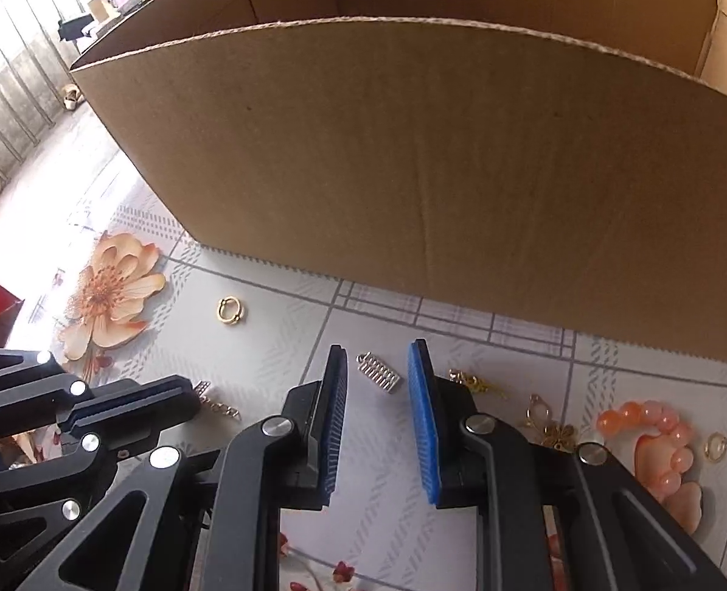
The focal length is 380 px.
Now determine: the point at x=560, y=17 or the point at x=487, y=182, which is farther from the camera?
1: the point at x=487, y=182
2: the point at x=560, y=17
Answer: 2: the point at x=560, y=17
the depth at the point at x=308, y=115?
1: 7.6 centimetres
2: 4.7 centimetres
3: 1.8 centimetres
4: 2.9 centimetres
Answer: 1: 7.6 centimetres
I want to know how far the point at x=255, y=139 is from the camera.
1: 3.1 centimetres
2: 15.3 centimetres
3: 9.0 centimetres
4: 5.2 centimetres
Answer: 3: 9.0 centimetres
is the camera less than 200 centimetres away from the point at x=95, y=167
1: Yes
2: No
Answer: 1: Yes
Find the depth of the point at x=601, y=252.
1: 8.3 centimetres
2: 13.9 centimetres
Answer: 1: 8.3 centimetres
Range to the point at x=351, y=414?
1: 8.7 centimetres
2: 13.6 centimetres
Answer: 2: 13.6 centimetres
